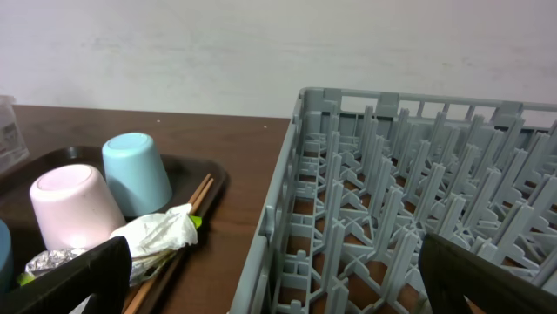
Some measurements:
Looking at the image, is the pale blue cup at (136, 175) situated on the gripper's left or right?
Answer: Left, that's it.
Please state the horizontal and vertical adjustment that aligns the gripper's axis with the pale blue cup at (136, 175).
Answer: Shift 16.0 centimeters to the left and 8.2 centimeters down.
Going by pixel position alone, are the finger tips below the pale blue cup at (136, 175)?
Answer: Yes.
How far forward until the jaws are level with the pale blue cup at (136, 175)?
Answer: 20.9 centimeters along the approach axis.
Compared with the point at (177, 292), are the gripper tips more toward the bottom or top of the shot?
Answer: The gripper tips are nearer the top of the shot than the point at (177, 292).
